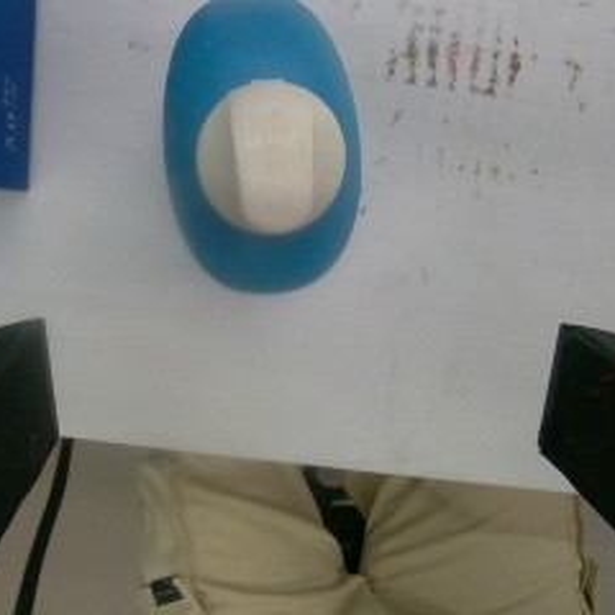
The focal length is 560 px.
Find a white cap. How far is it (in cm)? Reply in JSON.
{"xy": [272, 147], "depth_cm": 11.3}
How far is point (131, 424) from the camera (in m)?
0.33
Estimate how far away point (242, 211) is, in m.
0.12
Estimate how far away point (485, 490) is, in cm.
47.6
